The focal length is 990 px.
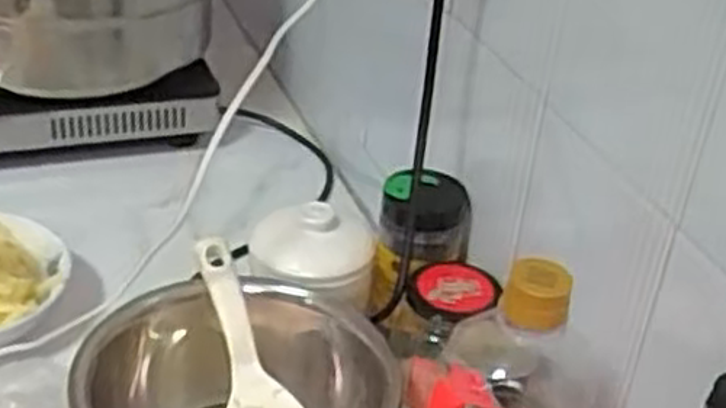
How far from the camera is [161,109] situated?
3.304ft

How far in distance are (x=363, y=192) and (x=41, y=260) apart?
0.34 meters

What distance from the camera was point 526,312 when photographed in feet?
1.61

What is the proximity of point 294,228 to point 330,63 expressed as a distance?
0.34 m

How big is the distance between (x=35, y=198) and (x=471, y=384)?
61.3cm

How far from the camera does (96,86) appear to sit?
984 mm

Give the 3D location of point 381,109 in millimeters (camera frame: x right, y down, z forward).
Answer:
(21, -102, 1102)

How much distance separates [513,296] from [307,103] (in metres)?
0.68

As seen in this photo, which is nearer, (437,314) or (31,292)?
(437,314)

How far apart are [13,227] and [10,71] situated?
7.53 inches

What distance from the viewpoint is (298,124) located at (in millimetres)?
1100

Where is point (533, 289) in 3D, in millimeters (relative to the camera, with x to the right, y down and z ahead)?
(85, 43, 488)

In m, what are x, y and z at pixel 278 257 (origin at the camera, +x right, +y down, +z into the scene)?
(-0.066, 0.042, 0.778)

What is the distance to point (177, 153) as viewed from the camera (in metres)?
1.04

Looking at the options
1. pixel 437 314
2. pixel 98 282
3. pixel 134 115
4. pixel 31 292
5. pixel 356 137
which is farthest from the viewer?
pixel 356 137

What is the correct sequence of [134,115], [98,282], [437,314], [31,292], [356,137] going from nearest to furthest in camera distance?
[437,314] → [31,292] → [98,282] → [134,115] → [356,137]

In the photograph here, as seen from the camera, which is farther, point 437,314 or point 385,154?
point 385,154

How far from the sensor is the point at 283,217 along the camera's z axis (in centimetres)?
79.3

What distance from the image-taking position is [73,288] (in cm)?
88.6

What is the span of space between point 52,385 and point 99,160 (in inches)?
14.14

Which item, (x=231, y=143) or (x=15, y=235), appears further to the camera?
(x=231, y=143)

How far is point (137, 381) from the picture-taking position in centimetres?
68.8

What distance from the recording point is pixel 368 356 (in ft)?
2.35
